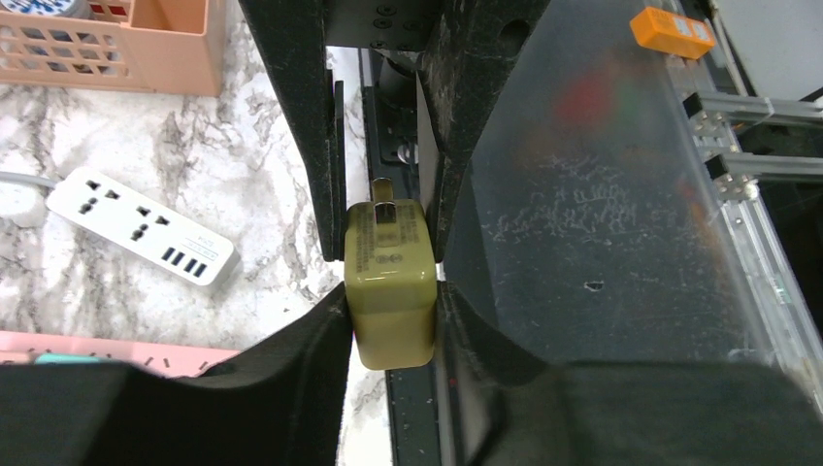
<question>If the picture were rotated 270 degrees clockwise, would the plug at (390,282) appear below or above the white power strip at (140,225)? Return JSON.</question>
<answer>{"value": "above"}</answer>
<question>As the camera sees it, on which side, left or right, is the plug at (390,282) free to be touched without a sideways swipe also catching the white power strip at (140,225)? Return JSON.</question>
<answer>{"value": "right"}</answer>
